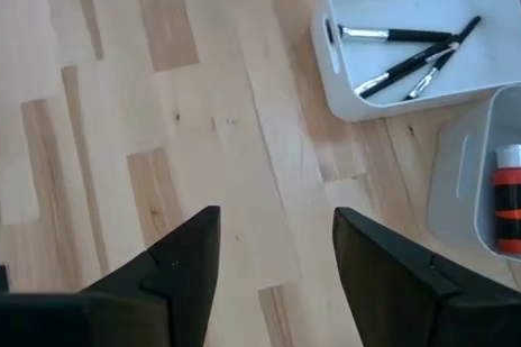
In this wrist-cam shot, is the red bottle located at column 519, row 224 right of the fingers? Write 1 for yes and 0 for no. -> 1
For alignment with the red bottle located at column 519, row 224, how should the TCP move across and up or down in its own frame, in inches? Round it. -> right by 9 inches, then down by 4 inches
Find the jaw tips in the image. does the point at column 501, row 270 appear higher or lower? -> lower
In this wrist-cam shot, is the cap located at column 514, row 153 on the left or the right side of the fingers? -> right
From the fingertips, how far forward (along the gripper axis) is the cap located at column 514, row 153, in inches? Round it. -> about 9 inches
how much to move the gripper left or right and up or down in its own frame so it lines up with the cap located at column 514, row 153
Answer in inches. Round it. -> right by 10 inches, then down by 2 inches
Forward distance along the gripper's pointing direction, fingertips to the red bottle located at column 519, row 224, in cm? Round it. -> about 19 centimeters
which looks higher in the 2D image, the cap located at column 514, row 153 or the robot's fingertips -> the cap located at column 514, row 153
